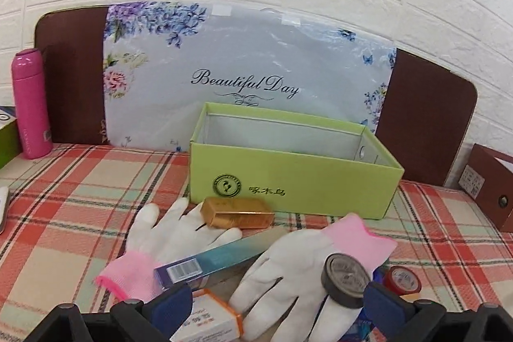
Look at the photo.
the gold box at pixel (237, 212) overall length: 8.7 cm
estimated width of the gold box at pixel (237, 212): 3.5 cm
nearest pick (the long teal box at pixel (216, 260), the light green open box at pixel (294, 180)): The long teal box
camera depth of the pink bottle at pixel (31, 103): 36.1 cm
